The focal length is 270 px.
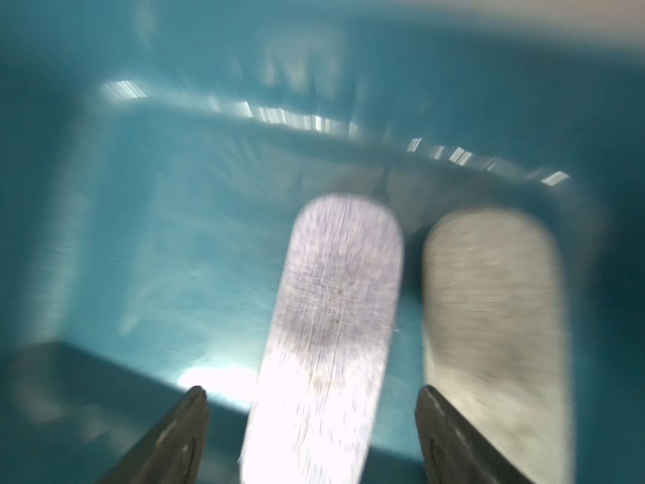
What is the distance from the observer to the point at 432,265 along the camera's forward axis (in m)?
0.130

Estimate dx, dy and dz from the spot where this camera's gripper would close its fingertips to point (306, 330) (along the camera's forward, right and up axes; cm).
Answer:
(2.7, -0.8, 1.4)

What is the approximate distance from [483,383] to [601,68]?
11.8 cm

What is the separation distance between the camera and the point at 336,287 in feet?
0.404

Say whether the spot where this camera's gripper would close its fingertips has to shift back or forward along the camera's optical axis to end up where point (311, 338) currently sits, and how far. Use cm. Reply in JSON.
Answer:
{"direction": "forward", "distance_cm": 2.7}

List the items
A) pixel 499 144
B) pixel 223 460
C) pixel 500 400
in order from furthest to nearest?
1. pixel 223 460
2. pixel 499 144
3. pixel 500 400

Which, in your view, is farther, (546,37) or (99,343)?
(99,343)

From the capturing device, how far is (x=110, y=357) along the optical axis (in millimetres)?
173

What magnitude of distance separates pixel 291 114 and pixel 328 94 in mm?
29

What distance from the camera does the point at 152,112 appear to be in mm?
175

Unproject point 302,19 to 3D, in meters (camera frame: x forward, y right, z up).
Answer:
(0.112, -0.008, 0.085)

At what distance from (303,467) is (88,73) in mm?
223

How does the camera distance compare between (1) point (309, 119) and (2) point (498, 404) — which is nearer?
(2) point (498, 404)

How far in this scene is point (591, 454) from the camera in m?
0.128

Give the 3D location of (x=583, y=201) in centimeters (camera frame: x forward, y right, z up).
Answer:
(14.4, 13.8, 2.0)

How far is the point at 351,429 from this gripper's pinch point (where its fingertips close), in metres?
0.040

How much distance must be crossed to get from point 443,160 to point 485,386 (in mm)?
108

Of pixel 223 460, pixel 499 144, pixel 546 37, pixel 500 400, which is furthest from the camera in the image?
pixel 223 460

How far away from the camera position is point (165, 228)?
0.177m

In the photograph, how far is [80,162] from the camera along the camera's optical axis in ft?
0.546

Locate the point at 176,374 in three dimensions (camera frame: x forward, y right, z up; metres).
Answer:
(0.169, -0.092, -0.078)

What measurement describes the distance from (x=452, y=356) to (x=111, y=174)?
0.219 meters

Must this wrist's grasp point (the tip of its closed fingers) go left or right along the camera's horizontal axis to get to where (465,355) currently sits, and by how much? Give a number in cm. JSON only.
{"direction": "right", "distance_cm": 6.2}

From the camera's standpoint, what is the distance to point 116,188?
17.4 centimetres

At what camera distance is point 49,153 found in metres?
0.150

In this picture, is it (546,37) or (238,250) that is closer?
(546,37)

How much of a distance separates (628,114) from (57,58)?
0.854 feet
